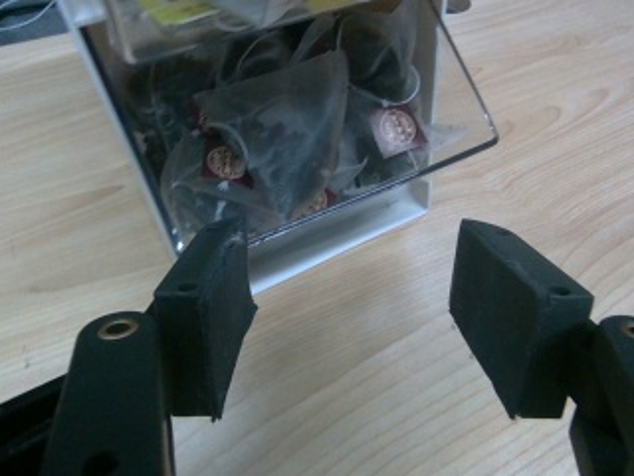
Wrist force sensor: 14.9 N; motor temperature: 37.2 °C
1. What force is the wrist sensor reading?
14.9 N
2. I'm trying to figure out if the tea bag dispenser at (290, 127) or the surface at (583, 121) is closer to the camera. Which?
the tea bag dispenser at (290, 127)
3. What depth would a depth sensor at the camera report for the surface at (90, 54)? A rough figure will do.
~0.13 m
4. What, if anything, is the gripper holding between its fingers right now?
Nothing
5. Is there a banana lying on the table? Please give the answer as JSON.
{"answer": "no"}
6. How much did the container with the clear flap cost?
Can't tell from the photo
